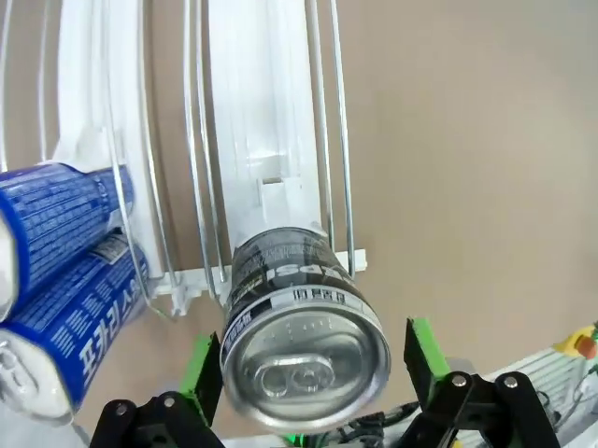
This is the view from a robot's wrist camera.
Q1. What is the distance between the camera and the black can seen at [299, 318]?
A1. It's roughly 109 mm from the lens.

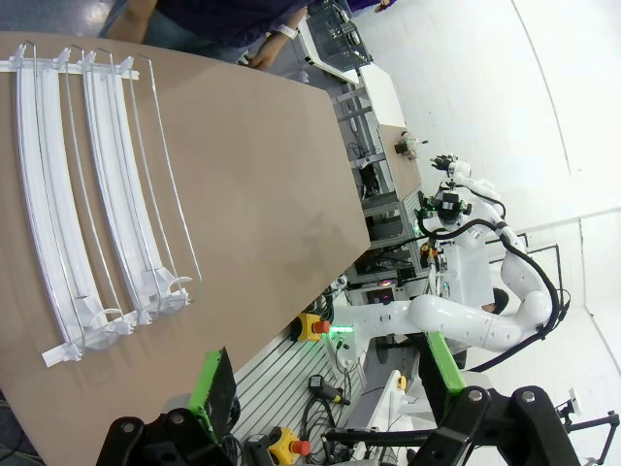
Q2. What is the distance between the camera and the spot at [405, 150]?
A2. It's roughly 2933 mm from the lens.

